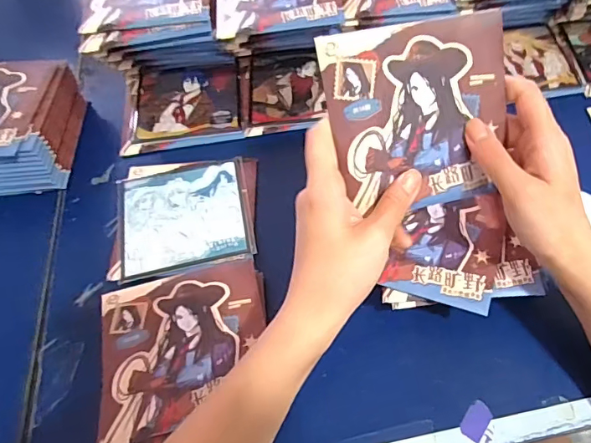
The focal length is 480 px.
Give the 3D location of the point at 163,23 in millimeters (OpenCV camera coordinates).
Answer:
(-119, -185, 479)

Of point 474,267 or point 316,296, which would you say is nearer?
point 316,296

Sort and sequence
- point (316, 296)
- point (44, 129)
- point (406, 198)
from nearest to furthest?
point (316, 296) < point (406, 198) < point (44, 129)

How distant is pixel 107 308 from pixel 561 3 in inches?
20.61

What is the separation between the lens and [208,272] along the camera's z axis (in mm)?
397

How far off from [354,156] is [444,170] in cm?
6.4

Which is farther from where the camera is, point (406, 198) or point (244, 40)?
point (244, 40)

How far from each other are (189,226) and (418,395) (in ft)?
0.78

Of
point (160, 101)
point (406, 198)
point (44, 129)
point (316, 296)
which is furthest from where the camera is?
point (160, 101)

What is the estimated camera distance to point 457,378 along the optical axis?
33.3 centimetres

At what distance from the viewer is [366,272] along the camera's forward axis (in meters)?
0.28

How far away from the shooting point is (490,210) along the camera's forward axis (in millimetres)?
321

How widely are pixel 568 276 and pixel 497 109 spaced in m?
0.12

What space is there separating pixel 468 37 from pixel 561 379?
0.819 feet

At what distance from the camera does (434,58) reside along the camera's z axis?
289 millimetres

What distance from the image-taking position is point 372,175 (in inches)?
12.35

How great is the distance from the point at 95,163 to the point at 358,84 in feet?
1.02

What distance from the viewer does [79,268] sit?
43.6 centimetres

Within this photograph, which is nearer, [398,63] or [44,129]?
[398,63]

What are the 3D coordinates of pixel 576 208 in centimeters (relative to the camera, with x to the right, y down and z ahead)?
(17.8, -0.8, 27.7)

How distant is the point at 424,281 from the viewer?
1.091 feet

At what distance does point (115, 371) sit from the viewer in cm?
36.3

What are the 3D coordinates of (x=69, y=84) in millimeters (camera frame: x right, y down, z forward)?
(-214, -132, 510)
